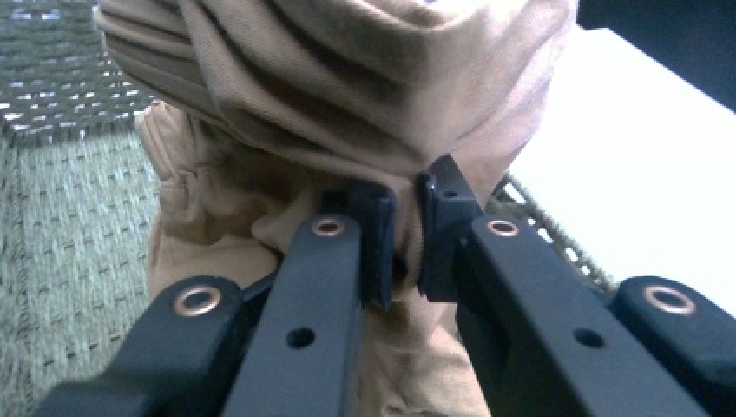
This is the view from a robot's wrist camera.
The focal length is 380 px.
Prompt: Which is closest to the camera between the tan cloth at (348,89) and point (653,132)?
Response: The tan cloth at (348,89)

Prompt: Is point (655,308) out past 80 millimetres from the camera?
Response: No

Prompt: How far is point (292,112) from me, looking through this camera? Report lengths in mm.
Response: 88 millimetres

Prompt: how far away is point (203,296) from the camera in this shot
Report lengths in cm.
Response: 6.5 centimetres

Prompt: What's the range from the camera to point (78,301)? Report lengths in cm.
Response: 21.7 centimetres

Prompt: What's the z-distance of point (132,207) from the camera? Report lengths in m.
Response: 0.261 metres

